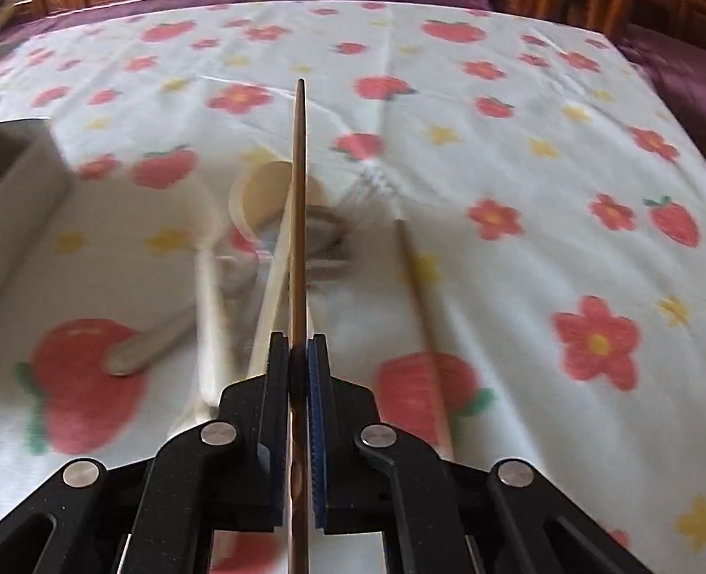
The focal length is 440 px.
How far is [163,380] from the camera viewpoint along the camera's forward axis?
0.19 metres

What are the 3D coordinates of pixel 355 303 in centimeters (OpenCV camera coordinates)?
(0.1, 0.8, 22.0)

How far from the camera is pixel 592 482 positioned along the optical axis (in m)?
0.16

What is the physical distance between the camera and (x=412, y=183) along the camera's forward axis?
0.28m

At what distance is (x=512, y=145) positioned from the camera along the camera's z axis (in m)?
0.31

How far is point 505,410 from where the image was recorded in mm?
185

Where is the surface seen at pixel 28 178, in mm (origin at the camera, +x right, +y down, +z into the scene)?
(-215, -68, 228)

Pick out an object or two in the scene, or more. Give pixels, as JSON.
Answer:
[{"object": "dark chopstick", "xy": [298, 216]}]

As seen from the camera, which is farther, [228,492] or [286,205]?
[286,205]

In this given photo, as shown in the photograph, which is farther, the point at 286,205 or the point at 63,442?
the point at 286,205

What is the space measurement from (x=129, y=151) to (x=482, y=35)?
1.380 ft

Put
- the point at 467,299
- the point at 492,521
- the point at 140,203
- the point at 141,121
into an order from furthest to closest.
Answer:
the point at 141,121, the point at 140,203, the point at 467,299, the point at 492,521

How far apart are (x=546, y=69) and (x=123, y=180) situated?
1.400 feet

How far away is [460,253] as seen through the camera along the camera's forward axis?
241 millimetres

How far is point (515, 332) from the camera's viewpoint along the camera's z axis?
21.0 centimetres

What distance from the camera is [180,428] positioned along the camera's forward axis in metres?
0.17

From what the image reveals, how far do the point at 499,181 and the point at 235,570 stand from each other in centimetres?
26.8

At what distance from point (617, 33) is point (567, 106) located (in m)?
0.42
